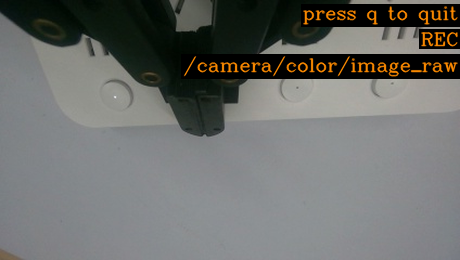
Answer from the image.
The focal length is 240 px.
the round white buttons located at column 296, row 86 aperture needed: 14 millimetres
